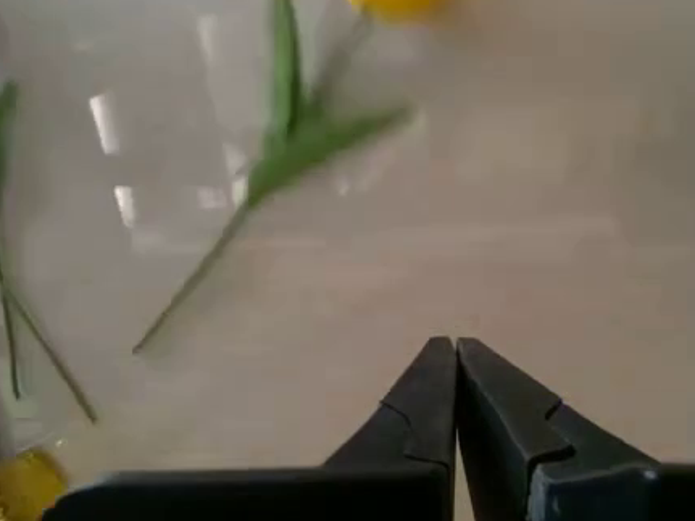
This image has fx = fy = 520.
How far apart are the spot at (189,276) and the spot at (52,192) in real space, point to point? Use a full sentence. The real-world distance between the spot at (189,276) and the spot at (52,192) is approximately 13.5 cm.
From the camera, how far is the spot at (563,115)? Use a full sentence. The spot at (563,115) is at a depth of 18.5 cm.
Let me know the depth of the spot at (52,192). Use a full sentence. Seen from the camera, the spot at (52,192) lies at a depth of 38.8 cm.
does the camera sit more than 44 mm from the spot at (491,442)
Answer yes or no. Yes.
